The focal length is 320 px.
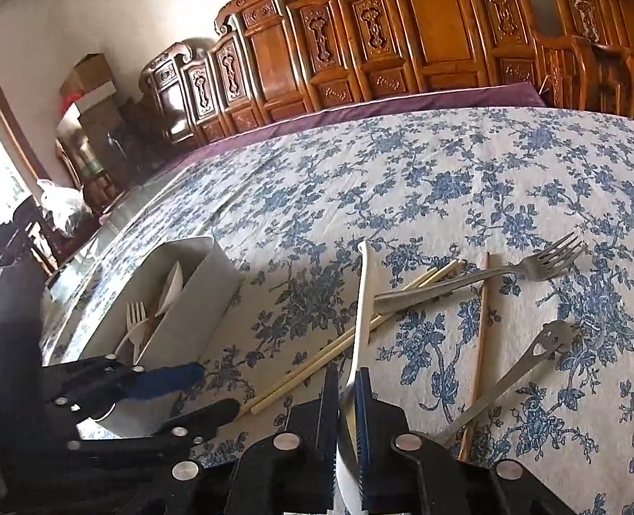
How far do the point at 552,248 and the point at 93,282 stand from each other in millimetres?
713

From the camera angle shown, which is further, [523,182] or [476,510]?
[523,182]

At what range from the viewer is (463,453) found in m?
0.137

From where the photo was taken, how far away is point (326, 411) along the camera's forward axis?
97 millimetres

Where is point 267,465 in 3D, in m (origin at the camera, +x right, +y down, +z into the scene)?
(-0.013, 0.050, 0.067)

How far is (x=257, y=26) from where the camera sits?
1168 millimetres

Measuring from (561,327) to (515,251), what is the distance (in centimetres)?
8.3

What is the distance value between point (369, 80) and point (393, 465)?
51.46 inches

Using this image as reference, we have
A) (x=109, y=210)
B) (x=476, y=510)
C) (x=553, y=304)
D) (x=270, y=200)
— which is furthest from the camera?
(x=109, y=210)

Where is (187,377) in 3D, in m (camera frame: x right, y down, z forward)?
(-0.093, 0.082, 0.206)

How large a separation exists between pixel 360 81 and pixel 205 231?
0.986 meters

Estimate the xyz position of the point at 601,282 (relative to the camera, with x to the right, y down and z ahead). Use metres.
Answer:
(0.214, 0.011, 0.175)

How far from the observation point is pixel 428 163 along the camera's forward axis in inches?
15.04

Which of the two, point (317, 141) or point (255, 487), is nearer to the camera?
point (255, 487)

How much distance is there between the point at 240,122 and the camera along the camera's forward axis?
1470 mm

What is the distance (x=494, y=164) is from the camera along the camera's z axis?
336 mm

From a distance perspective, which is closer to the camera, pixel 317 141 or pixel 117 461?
pixel 117 461

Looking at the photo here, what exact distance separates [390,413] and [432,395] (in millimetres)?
107

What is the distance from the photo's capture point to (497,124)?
41.8cm

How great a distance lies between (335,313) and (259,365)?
0.073 m

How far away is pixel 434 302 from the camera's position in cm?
22.6

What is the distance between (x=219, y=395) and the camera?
0.763ft

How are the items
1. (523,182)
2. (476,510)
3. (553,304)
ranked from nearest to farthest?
(476,510) → (553,304) → (523,182)
